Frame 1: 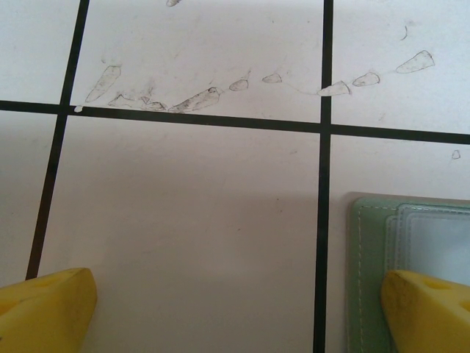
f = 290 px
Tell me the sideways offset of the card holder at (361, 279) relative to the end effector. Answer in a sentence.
Measured left/right from the fingertips, the card holder at (361, 279) sits 4.2cm right.
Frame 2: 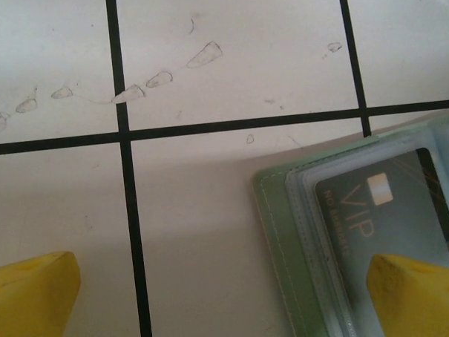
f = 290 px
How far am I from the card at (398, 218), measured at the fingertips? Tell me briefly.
Distance from the fingertips to the card at (398, 218): 7.3cm.
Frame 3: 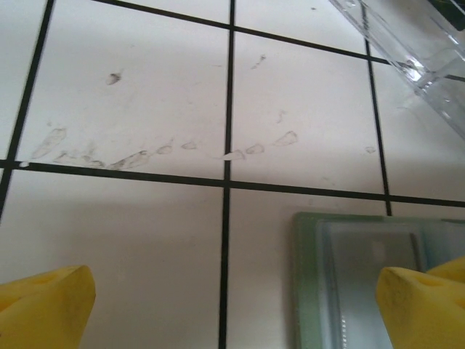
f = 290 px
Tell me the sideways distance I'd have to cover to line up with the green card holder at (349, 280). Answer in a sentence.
The left/right displacement of the green card holder at (349, 280) relative to the tool tip is 5.8cm right.
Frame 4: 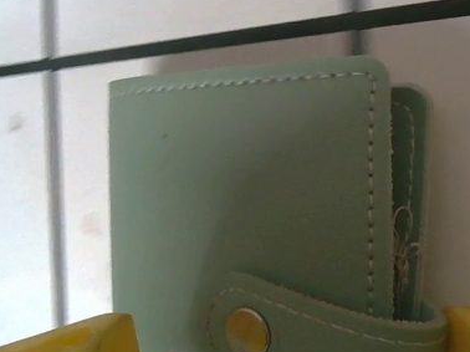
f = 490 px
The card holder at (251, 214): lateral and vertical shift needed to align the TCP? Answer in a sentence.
Getting the TCP in line with the card holder at (251, 214) takes 0.6cm left and 2.0cm up.
